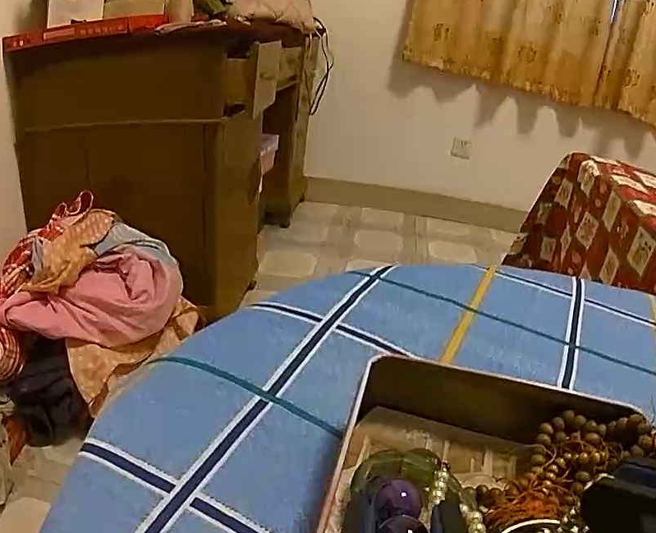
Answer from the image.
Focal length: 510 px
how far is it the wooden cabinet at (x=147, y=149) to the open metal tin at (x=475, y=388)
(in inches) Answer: About 40.6 in.
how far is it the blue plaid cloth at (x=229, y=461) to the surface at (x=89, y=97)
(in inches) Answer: About 42.8 in.
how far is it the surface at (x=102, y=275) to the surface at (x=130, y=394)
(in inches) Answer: About 33.7 in.
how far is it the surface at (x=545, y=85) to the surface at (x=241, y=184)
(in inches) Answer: About 53.4 in.
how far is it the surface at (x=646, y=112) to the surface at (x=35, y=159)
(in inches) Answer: About 86.4 in.
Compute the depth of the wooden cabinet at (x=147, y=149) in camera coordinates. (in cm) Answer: I'd estimate 108.3 cm.
